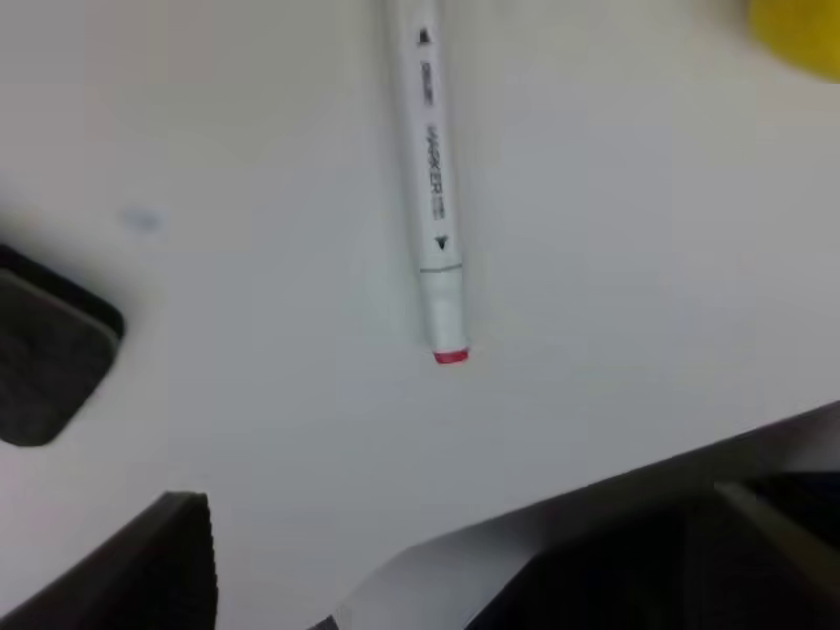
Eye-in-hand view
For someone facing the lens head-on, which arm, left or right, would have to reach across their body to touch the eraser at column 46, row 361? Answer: left
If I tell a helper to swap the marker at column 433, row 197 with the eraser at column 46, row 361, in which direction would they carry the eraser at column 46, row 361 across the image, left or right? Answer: right
